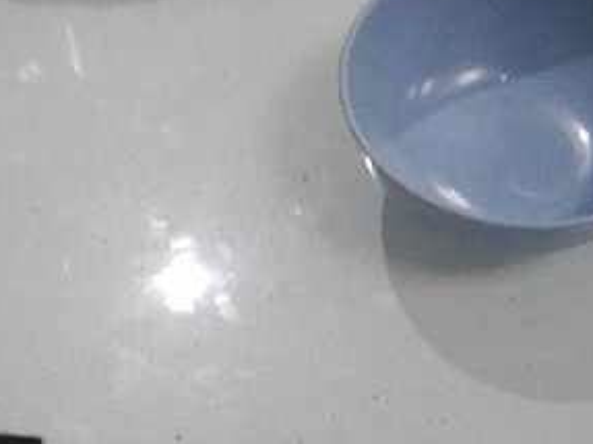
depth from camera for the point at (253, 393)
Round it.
Approximately 15 inches.
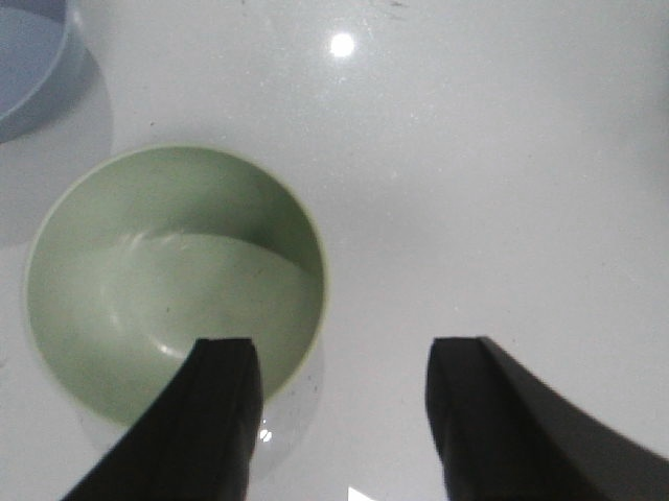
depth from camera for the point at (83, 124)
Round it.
Approximately 12 inches.
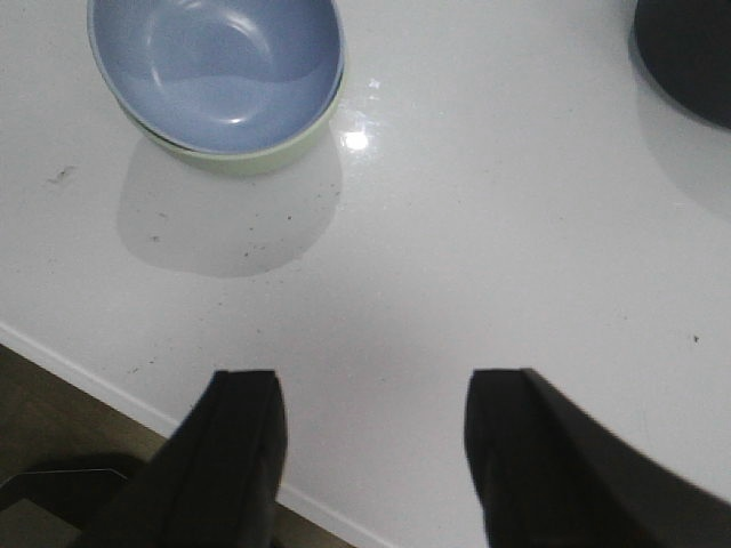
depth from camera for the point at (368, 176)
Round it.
Approximately 15 inches.
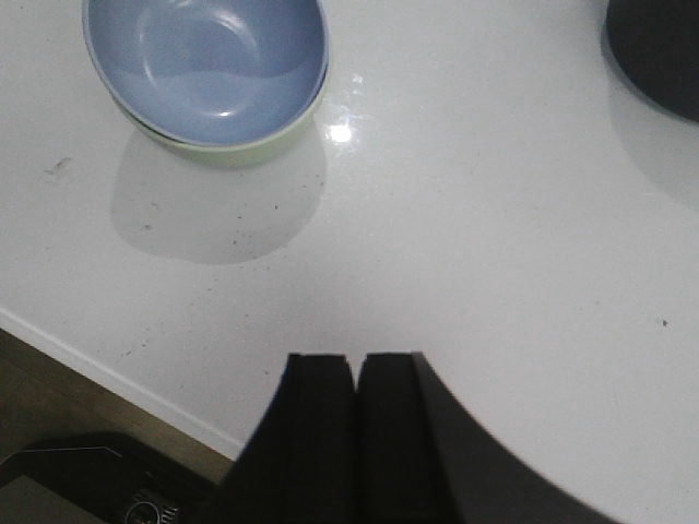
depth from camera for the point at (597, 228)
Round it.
Approximately 14 inches.
